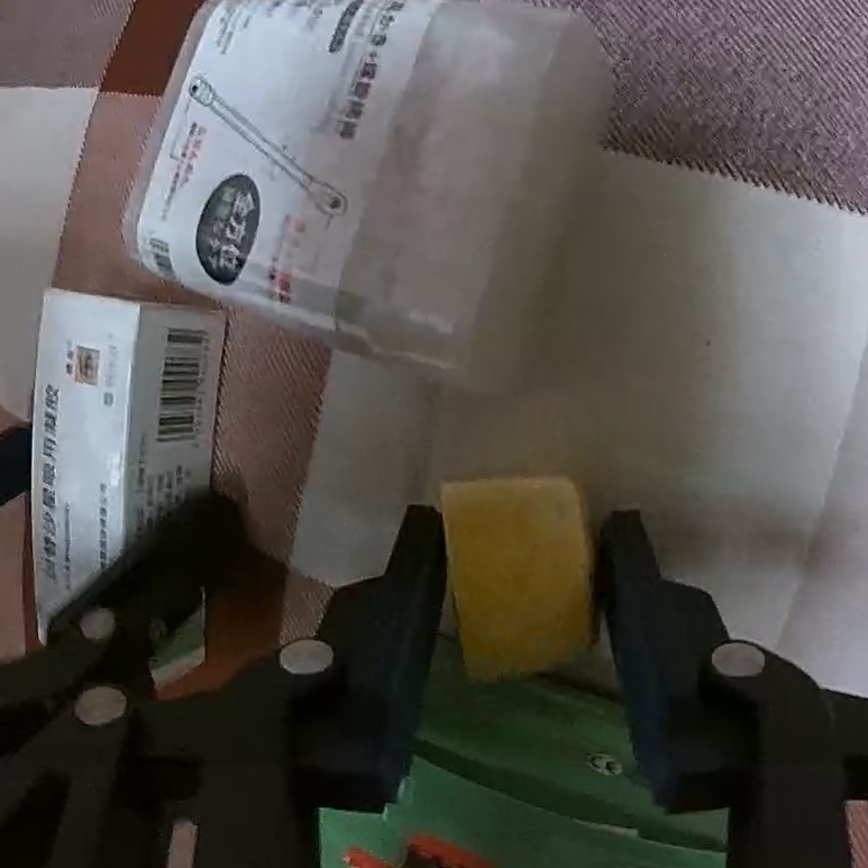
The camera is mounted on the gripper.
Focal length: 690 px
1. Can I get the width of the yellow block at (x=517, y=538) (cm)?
About 2.3 cm, judging by the image.
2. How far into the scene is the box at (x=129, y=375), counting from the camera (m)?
About 0.125 m.
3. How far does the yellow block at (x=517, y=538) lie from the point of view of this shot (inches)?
The camera is 4.2 in from the yellow block at (x=517, y=538).
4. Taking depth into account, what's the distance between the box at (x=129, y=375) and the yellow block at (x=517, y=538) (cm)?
Somewhere around 8.6 cm.
